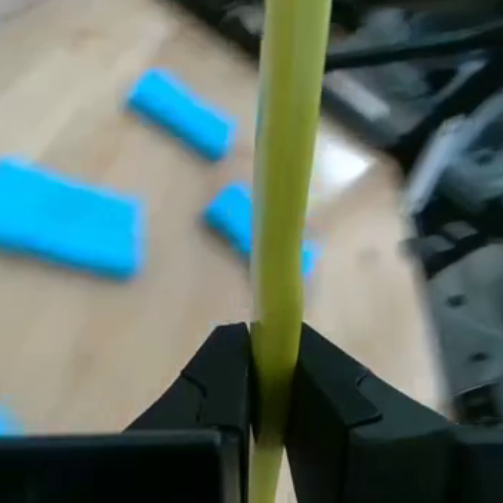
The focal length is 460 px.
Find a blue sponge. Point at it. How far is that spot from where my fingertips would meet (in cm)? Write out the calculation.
Where the fingertips would meet: pixel (253, 331), depth ~ 11.0 cm
Blue sponge: pixel (165, 102), depth ~ 44.1 cm
Ahead = object depth - fingertip depth = 44.1 - 11.0 = 33.1 cm
Right of the fingertips ~ -5.4 cm
Down from the fingertips ~ -16.0 cm
Straight-line distance = sqrt(ahead**2 + right**2 + down**2) = sqrt(33.1**2 + (-5.4)**2 + (-16.0)**2) = 37.2 cm
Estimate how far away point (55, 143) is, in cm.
35.4
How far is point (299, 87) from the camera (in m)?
0.063
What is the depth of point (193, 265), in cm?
36.0
